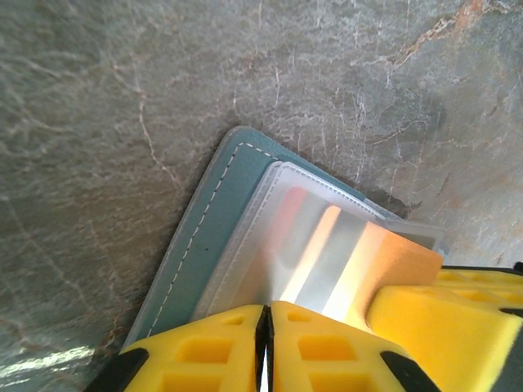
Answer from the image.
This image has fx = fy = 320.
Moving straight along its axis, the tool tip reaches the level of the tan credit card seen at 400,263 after 24 millimeters.
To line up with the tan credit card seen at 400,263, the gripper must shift right.
